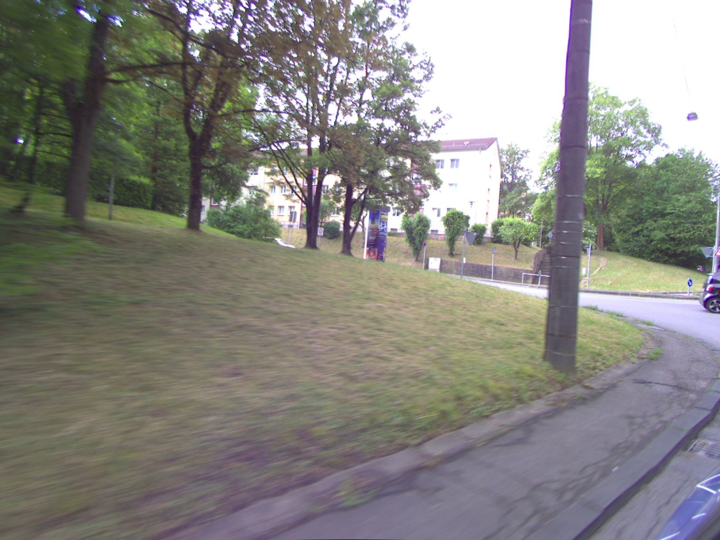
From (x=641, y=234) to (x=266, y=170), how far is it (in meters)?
47.2

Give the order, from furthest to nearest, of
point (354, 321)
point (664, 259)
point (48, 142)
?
point (664, 259), point (48, 142), point (354, 321)

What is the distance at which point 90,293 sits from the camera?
527cm

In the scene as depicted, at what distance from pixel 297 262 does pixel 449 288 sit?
388 cm

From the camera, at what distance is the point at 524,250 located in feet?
144

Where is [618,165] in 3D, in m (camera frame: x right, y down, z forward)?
(30.58, -11.90, 53.28)

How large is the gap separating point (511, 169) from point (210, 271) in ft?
259

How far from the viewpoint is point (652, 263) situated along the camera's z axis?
162 ft

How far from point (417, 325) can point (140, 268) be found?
4.42 meters

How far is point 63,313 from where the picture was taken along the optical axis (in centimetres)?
445

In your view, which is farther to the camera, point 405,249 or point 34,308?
point 405,249

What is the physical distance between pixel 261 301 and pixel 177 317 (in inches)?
54.3

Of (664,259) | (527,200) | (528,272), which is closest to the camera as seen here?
(528,272)

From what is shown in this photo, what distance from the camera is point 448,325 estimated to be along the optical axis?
6.56 metres

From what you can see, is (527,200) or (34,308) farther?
(527,200)

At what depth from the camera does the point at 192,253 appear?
9.73 meters

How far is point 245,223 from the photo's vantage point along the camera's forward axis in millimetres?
37991

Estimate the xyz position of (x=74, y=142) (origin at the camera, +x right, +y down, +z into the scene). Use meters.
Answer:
(-5.95, -2.54, 9.16)

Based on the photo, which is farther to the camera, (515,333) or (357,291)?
(357,291)

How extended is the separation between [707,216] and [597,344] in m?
53.0

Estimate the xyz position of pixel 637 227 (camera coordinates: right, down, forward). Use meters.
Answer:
(32.47, -4.71, 52.78)

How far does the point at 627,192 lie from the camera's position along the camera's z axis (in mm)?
59017

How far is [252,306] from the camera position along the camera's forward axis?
577 centimetres
